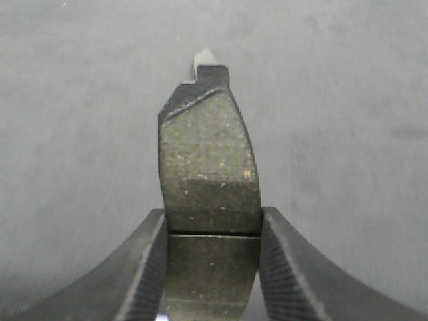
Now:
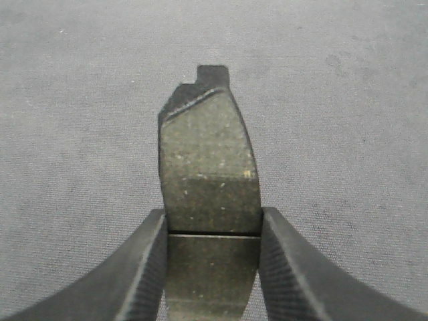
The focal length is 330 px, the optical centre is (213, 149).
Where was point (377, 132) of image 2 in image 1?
[349, 76]
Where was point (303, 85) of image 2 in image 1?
[285, 41]
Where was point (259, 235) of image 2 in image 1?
on the gripper
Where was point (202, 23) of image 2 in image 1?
out of view
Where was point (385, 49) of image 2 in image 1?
[357, 9]
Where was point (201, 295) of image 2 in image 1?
moved
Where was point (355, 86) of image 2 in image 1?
[330, 40]
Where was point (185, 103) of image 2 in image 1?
moved
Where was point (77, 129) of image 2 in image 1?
[84, 83]
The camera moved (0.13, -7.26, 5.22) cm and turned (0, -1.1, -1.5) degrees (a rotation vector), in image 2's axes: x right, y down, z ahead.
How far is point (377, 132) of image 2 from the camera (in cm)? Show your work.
In image 1: (349, 76)
Lens distortion: small
With the camera's turn undone = (349, 76) rotated by (0, 1.1, 1.5) degrees = (358, 79)
Shift in y = 79 - 132 = -53 px
Pixels from centre = 79 - 149 = -70 px
Depth = (focal length · move down - pixels from centre · move ahead) / shift = (330 · (-7.26) - (-70) · 5.22) / (-53) = (-2395.8 - (-365.4)) / (-53) = -2030.4 / (-53) = 38.3 cm
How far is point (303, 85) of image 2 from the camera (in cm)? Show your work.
In image 1: (285, 41)
Lens distortion: small
With the camera's turn undone = (285, 41) rotated by (0, 1.1, 1.5) degrees = (294, 43)
Shift in y = 43 - 85 = -42 px
Pixels from centre = 43 - 149 = -106 px
Depth = (focal length · move down - pixels from centre · move ahead) / shift = (330 · (-7.26) - (-106) · 5.22) / (-42) = (-2395.8 - (-553.32)) / (-42) = -1842.48 / (-42) = 43.9 cm
